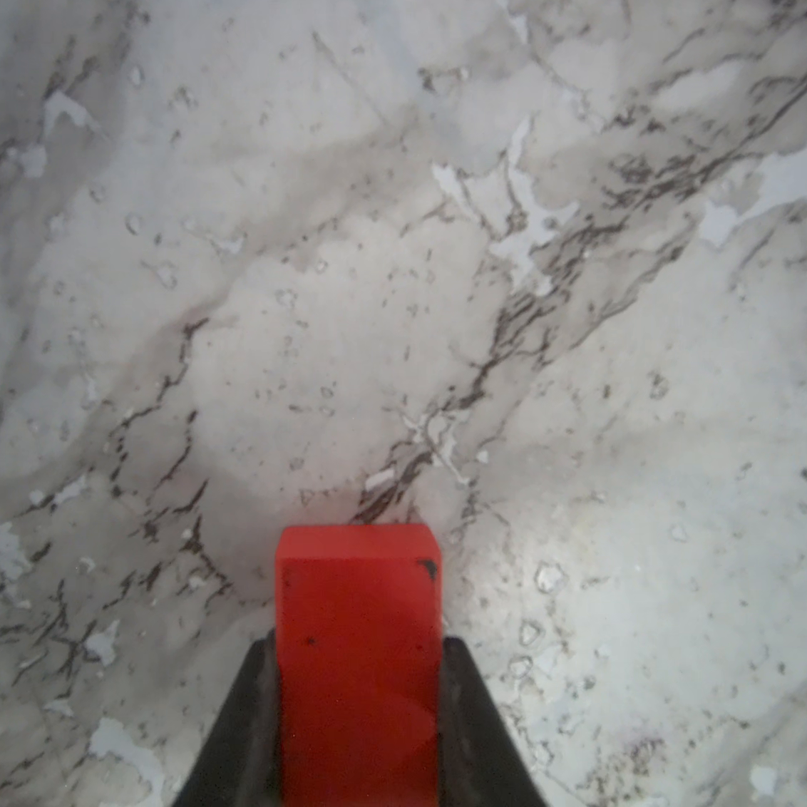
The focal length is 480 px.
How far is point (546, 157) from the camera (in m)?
0.093
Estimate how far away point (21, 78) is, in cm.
8.8
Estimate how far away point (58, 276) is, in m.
0.091
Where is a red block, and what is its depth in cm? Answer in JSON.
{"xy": [358, 577], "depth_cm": 8.0}
